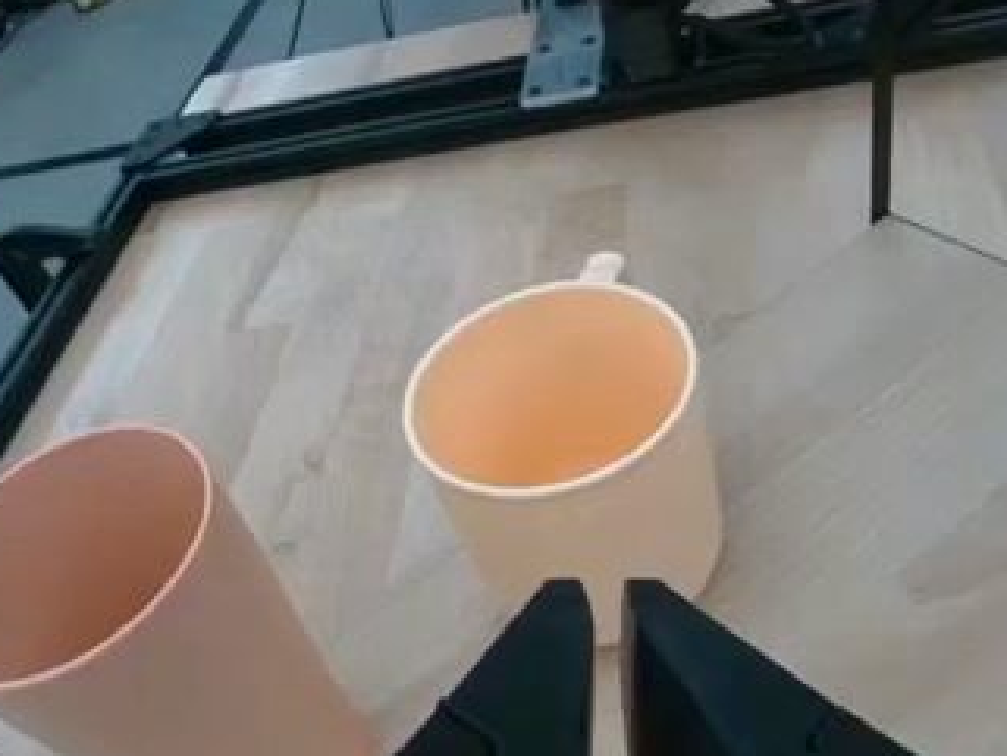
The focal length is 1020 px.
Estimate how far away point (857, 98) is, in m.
0.586
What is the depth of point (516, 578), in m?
0.298
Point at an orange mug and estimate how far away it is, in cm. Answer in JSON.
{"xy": [563, 447], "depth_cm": 34.6}
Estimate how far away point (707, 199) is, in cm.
55.7
